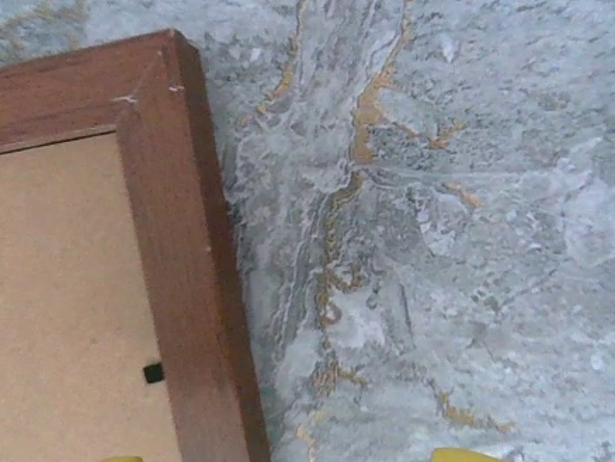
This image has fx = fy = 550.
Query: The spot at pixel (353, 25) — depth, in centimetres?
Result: 11.3 cm
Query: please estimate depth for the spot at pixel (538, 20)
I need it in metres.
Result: 0.109 m
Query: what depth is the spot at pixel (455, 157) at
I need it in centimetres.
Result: 11.3 cm
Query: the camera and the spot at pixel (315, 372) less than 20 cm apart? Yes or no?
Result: yes
